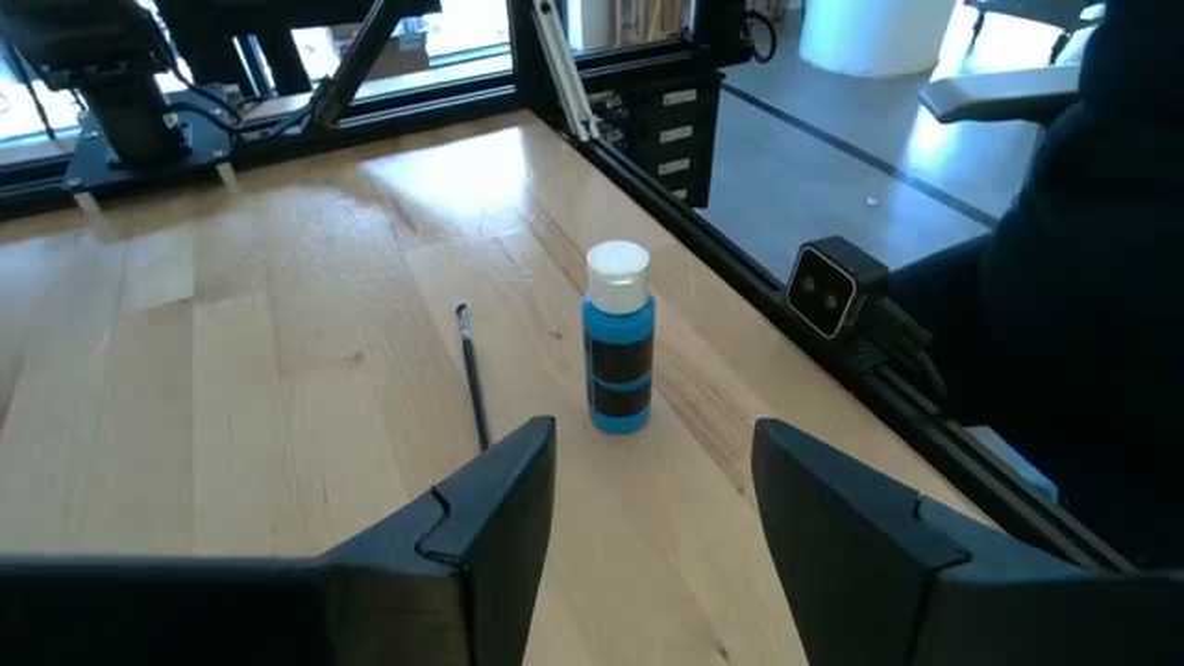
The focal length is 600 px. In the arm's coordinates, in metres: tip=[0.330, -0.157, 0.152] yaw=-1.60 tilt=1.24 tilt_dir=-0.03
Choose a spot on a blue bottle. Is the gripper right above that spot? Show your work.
Blue bottle: at (618, 361)
Spot straight below the gripper: below the image
Offset right in the image ≈ -0.002 m
Offset up in the image ≈ 0.135 m
Image right, in the arm's axes = (cos(yaw), sin(yaw)) = (cos(-1.60), sin(-1.60)) = (-0.029, -1.000)
Image up, in the arm's axes = (-sin(yaw), cos(yaw)) = (1.000, -0.029)
Move = offset right × image right + offset up × image up = -0.002 × (-0.029, -1.000) + 0.135 × (1.000, -0.029) = (0.135, -0.002) m
Target = tip + move = (0.330, -0.157) + (0.135, -0.002) = (0.465, -0.159) m
Length of the move = √(0.135² + (-0.002)²) = 0.135 m
Lined up (within 0.02 m)? 0.135 ≥ 0.02, so no
